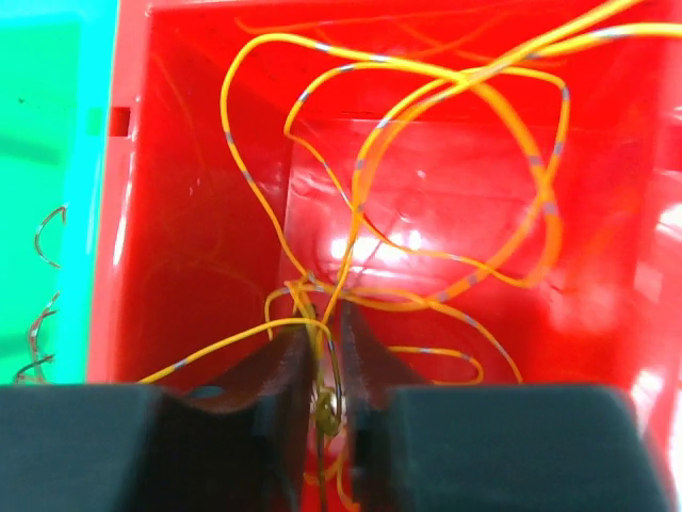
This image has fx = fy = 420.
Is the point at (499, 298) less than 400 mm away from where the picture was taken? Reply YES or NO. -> YES
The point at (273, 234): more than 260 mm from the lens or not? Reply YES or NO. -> NO
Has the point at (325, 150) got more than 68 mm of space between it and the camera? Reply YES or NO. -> YES
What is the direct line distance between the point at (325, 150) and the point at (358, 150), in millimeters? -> 13
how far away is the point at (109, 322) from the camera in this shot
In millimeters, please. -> 101
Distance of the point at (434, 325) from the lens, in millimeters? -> 154
